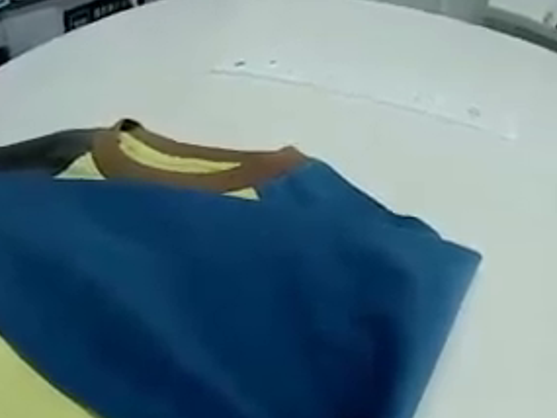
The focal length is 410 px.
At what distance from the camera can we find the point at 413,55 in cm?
46.7

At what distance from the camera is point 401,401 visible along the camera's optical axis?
11.2 centimetres

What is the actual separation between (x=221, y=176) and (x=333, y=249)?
3.41 inches

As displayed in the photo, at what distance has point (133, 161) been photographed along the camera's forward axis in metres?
0.241

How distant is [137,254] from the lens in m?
0.177

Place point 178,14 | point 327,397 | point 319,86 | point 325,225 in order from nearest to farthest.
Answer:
point 327,397 < point 325,225 < point 319,86 < point 178,14

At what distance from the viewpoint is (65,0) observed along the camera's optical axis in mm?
1703

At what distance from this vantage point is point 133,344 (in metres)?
0.141

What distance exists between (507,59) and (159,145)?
0.532m

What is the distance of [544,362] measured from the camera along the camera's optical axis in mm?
136

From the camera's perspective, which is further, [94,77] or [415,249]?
[94,77]

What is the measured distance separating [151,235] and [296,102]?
0.600 feet

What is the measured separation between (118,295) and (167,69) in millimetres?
311

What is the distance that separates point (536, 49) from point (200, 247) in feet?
2.606

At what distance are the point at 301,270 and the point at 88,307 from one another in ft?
0.295

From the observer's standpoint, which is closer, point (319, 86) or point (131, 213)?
point (131, 213)

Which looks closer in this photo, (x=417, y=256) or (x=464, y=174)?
(x=417, y=256)

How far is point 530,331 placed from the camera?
0.489 feet

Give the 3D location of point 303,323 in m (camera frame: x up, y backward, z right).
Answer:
(-0.042, -0.146, 0.009)

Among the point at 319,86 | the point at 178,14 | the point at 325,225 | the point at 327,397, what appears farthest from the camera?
the point at 178,14

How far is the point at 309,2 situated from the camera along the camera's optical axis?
744 mm

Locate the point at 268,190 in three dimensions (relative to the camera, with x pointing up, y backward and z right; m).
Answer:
(0.010, -0.215, -0.005)

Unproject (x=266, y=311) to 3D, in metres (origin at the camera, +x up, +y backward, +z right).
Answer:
(-0.038, -0.152, -0.005)
